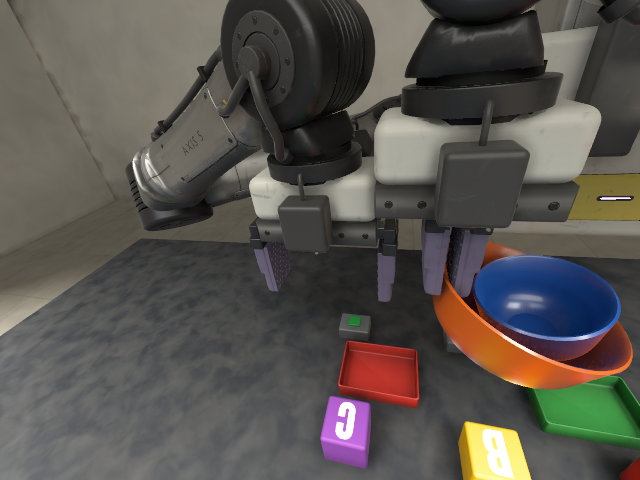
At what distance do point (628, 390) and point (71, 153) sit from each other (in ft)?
16.453

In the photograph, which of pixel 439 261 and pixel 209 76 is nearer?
pixel 439 261

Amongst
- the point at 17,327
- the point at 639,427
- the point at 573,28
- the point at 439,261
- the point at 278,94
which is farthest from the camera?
the point at 17,327

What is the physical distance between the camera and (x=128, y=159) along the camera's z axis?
12.261 ft

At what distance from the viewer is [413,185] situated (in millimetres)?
151

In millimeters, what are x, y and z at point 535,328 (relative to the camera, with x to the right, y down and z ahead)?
(168, 69, 216)

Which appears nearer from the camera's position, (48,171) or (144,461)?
(144,461)

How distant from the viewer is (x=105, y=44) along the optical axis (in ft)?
9.791

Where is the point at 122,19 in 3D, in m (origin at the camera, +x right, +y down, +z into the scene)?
(-1.992, -2.224, 2.807)

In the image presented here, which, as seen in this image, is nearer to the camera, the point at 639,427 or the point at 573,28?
the point at 573,28

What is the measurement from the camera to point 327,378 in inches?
21.59

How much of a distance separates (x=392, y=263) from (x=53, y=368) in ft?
2.781

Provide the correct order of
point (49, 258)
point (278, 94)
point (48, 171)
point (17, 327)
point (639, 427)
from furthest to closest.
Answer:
point (48, 171), point (49, 258), point (17, 327), point (639, 427), point (278, 94)

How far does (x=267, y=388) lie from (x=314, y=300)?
248 mm

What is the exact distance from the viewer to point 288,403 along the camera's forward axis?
51.6cm

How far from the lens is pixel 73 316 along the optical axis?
79.4cm

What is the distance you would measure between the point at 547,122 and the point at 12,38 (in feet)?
16.199

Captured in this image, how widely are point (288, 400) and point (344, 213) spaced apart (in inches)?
18.15

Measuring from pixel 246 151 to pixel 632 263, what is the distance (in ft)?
3.295

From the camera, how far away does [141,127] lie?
342.4 cm

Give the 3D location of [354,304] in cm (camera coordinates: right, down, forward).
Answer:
(8.8, 16.4, 70.8)

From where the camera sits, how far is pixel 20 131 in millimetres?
3085

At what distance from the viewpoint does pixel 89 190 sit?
379.4cm
